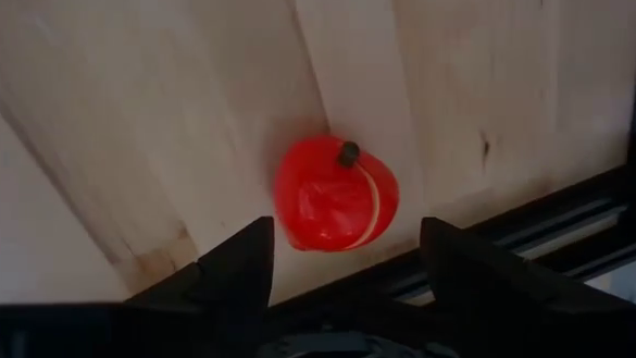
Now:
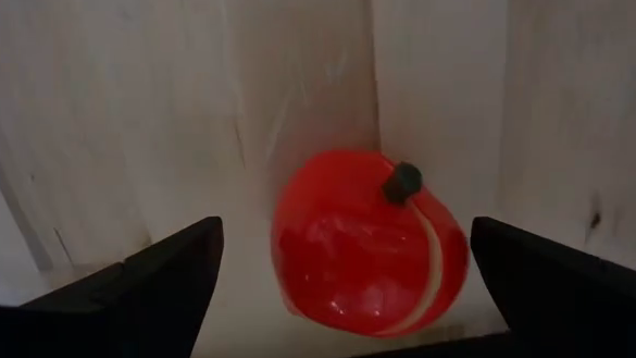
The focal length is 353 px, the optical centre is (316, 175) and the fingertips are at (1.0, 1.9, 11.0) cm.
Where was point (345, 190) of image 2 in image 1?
[314, 162]
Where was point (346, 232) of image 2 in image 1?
[320, 191]
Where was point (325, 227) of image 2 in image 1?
[308, 191]
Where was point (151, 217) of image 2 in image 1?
[181, 204]
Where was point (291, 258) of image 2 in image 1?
[290, 214]
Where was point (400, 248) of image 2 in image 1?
[354, 193]
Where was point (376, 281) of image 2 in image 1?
[345, 216]
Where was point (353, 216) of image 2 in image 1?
[323, 180]
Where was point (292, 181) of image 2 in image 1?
[279, 162]
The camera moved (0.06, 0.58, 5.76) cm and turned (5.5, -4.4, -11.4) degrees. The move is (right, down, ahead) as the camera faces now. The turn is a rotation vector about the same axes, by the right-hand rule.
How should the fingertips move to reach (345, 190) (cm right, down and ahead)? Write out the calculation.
In image 1: (314, 162)
Lens distortion: small, but there's too little parallax to triangulate reliably
Depth ~ 9.9 cm
Right of the camera = (x - centre x) * depth / focal length = (345 - 316) * 9.9 / 353 = 0.8 cm
Down from the camera = (y - centre y) * depth / focal length = (190 - 175) * 9.9 / 353 = 0.4 cm
From the fingertips = (right, down, depth) - fingertips = (0.8, 0.4, 9.9) - (1.0, 1.9, 11.0) = (-0.2, -1.5, -1.1) cm
Is that point where the fingertips would close? maybe
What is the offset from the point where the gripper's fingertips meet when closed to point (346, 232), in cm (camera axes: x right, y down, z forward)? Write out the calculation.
In image 1: (320, 191)
Lens distortion: small
With the camera's turn undone = (320, 191) rotated by (-5.5, 4.4, 11.4) degrees = (341, 228)
Parallax in x = 341 - 346 = -5 px, too small to triangulate
Depth ~ 9.3 cm
Right of the camera = (x - centre x) * depth / focal length = (346 - 316) * 9.3 / 353 = 0.8 cm
Down from the camera = (y - centre y) * depth / focal length = (232 - 175) * 9.3 / 353 = 1.5 cm
From the fingertips = (right, down, depth) - fingertips = (0.8, 1.5, 9.3) - (1.0, 1.9, 11.0) = (-0.2, -0.4, -1.7) cm
Is that point where the fingertips would close? yes
